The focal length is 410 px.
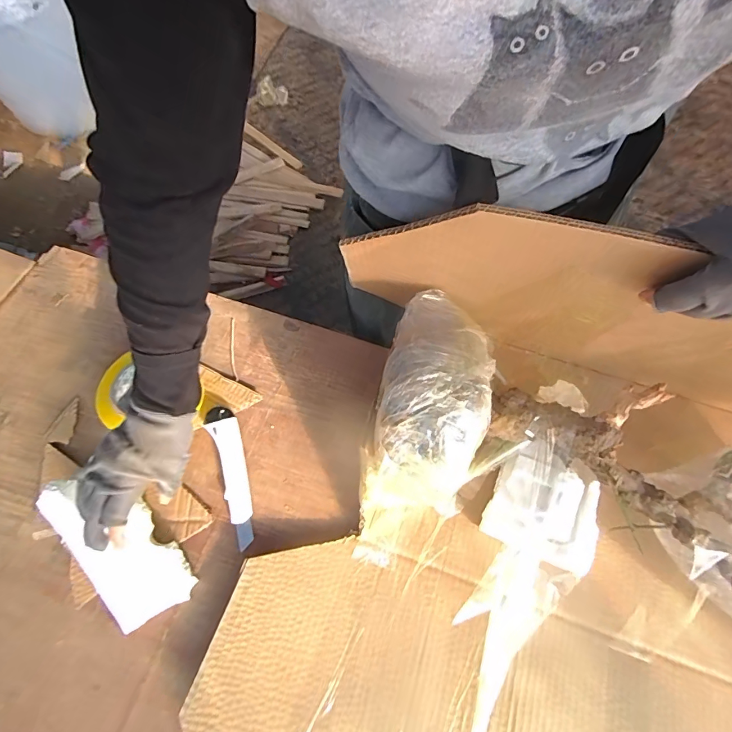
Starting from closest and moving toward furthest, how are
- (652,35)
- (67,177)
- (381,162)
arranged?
(652,35) → (381,162) → (67,177)

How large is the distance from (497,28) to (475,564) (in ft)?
1.637

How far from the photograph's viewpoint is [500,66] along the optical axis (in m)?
0.180

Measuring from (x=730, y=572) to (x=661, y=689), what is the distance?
0.551ft

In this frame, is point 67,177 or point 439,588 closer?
point 439,588

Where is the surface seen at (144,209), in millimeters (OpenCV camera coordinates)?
(-165, -116, 302)

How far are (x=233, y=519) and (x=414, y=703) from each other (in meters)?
0.281

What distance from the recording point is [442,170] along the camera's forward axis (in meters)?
0.338

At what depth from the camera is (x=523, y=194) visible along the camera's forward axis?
1.122 ft

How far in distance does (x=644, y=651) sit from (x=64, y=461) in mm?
745

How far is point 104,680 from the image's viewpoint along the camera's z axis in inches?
17.59

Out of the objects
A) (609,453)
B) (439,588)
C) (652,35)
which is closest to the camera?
(652,35)

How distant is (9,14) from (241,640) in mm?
2220

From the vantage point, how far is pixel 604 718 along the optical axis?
1.439ft

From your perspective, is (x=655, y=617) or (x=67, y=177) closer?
(x=655, y=617)

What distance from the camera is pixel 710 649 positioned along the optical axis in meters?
0.468

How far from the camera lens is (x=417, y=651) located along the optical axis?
45.4 centimetres

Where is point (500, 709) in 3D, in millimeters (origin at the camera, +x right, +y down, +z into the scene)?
(144, 367, 433)

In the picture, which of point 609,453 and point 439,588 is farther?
point 439,588

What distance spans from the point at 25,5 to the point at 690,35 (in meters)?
2.237

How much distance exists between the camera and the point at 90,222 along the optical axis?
1460mm

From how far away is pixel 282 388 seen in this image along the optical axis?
583 millimetres

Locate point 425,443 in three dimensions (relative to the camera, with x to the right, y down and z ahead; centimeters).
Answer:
(5.5, 7.2, 37.4)
